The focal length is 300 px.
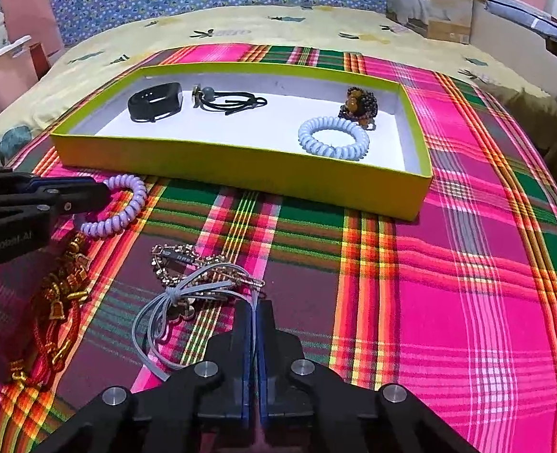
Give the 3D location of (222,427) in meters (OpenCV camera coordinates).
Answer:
(-0.013, 0.051, 0.061)

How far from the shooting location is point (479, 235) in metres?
0.160

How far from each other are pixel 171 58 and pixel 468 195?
17.20 inches

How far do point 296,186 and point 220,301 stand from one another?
0.249ft

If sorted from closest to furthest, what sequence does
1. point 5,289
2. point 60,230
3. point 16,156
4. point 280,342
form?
point 280,342 → point 5,289 → point 60,230 → point 16,156

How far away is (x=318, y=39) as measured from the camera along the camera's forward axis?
747mm

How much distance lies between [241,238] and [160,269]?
46 millimetres

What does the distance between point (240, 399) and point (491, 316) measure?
0.450 ft

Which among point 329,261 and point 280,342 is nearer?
point 280,342

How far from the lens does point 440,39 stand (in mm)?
1020

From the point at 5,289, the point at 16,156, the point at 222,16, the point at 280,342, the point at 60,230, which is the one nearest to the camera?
the point at 280,342

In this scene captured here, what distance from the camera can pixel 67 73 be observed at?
0.640m

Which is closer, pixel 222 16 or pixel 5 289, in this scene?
pixel 5 289

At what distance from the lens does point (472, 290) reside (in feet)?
0.439

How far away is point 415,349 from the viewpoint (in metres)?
0.114

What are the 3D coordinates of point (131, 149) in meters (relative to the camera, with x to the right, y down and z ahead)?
(-0.094, -0.051, 0.170)

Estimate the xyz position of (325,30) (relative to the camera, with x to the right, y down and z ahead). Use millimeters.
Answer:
(179, -680, 856)

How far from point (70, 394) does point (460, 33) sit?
5.542 feet

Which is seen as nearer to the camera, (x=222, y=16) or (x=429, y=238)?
(x=429, y=238)

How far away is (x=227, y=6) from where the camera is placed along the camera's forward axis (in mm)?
1106

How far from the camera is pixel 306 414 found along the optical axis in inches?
2.50

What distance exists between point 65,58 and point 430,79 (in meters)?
1.291

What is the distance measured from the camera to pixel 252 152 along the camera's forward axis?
153mm
